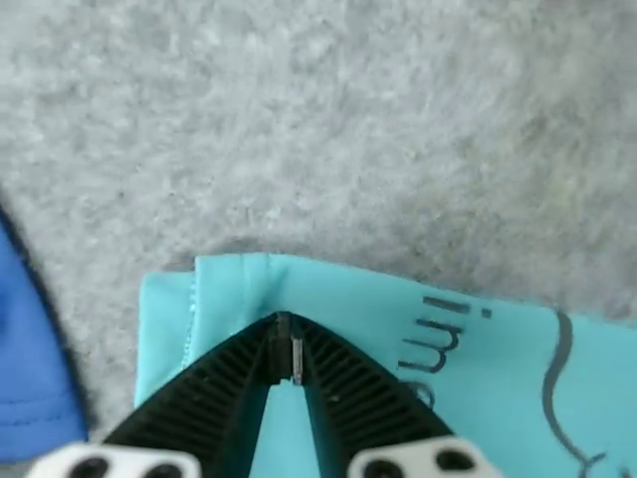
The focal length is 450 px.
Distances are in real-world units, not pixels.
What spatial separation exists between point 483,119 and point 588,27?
0.029 metres

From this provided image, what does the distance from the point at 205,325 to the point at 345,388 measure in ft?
0.138

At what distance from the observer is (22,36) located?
100mm

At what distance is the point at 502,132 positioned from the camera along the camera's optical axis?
10.7 centimetres

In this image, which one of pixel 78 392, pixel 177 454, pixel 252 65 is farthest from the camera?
pixel 78 392

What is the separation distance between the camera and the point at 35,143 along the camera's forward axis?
108 mm

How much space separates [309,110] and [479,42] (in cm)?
4.1

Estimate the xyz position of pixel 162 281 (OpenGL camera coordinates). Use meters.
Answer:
(-0.038, -0.012, -0.118)

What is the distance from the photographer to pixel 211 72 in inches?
4.06

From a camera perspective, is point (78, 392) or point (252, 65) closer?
point (252, 65)

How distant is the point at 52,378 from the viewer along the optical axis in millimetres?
121

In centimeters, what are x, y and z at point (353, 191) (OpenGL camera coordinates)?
(1.1, 1.1, -11.1)

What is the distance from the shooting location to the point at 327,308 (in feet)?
0.377

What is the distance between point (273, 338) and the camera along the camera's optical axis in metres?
0.113

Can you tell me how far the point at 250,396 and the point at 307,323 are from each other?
2.5 centimetres

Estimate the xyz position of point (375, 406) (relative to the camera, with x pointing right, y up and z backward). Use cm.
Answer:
(1.3, -3.4, -8.8)

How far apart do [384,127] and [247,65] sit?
0.114 ft

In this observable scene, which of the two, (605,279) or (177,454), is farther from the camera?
(605,279)

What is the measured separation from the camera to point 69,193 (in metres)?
0.112

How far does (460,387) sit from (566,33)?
0.088 meters

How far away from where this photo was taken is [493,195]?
11.2 cm

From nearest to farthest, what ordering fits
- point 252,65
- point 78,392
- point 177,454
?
point 177,454 < point 252,65 < point 78,392

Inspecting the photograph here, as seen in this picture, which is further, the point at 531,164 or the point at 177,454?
the point at 531,164
